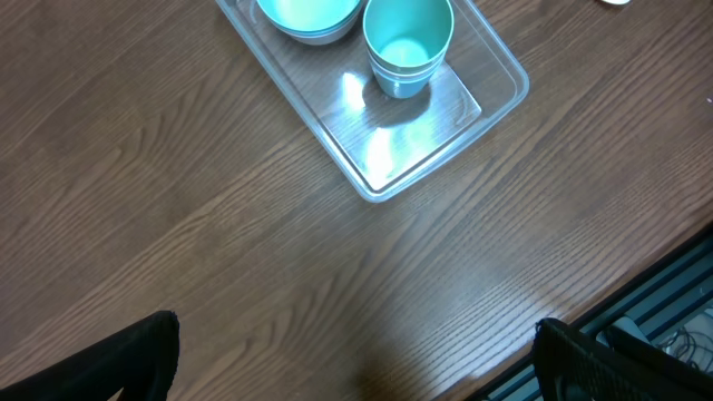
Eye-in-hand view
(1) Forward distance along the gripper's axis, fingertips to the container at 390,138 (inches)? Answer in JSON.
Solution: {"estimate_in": 13.5}
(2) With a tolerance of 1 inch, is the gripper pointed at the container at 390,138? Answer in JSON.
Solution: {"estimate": false}
